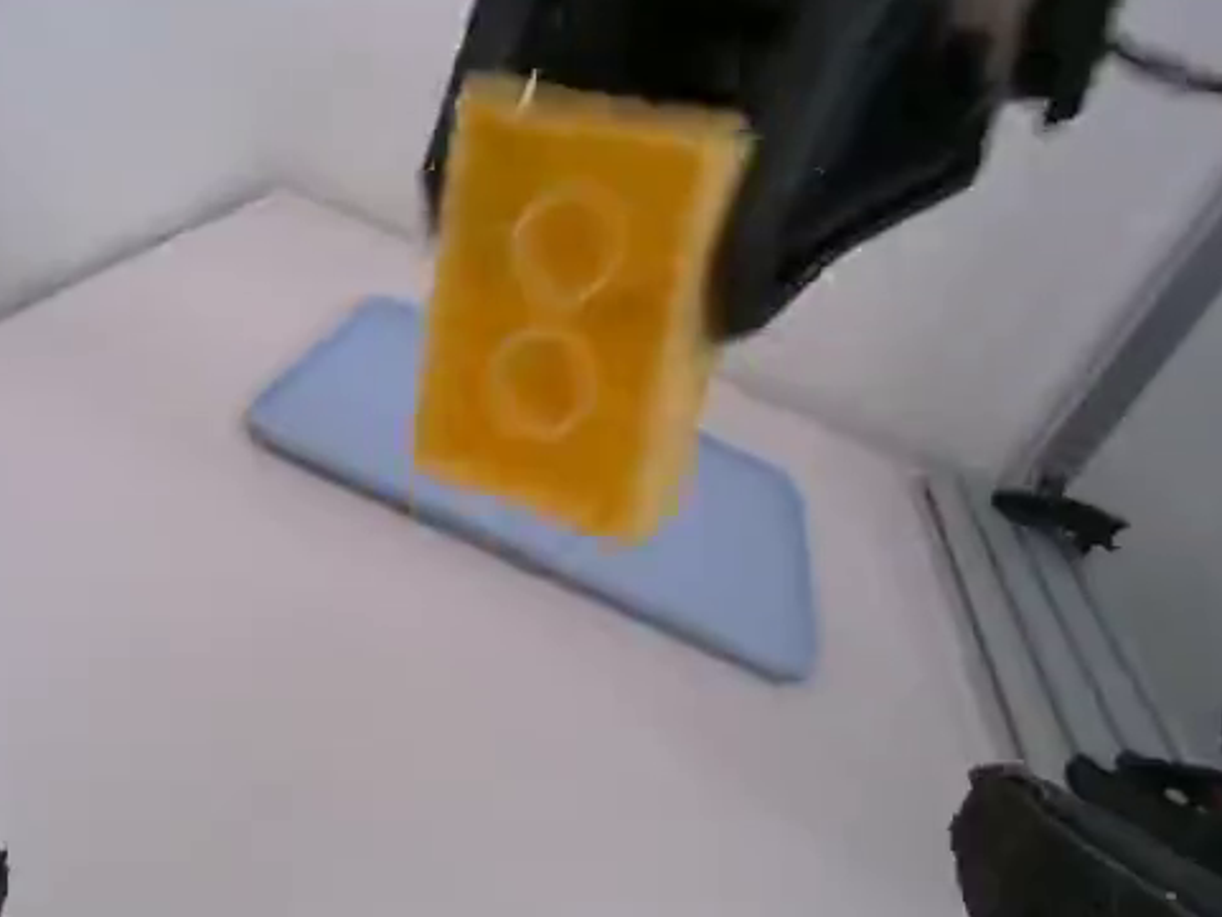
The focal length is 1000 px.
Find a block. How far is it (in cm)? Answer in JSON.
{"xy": [522, 179], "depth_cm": 10.8}
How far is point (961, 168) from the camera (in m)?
0.150
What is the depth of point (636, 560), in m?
0.626
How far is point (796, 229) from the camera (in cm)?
11.9
